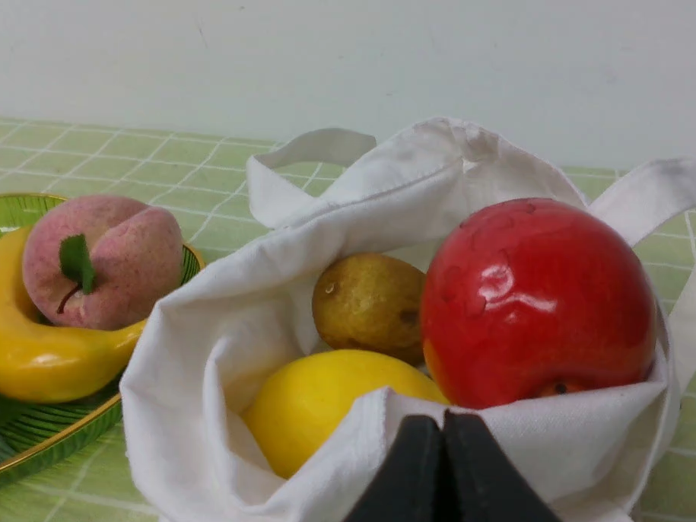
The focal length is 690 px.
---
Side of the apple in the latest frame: right.
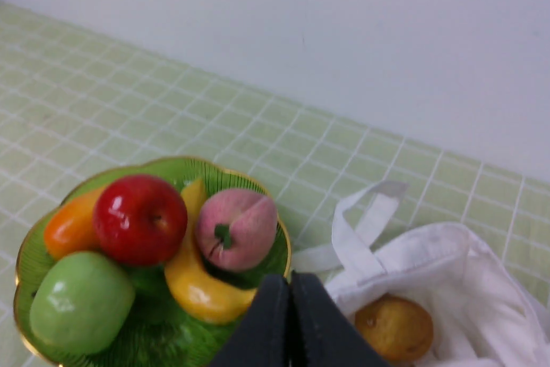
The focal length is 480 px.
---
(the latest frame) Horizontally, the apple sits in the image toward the left.
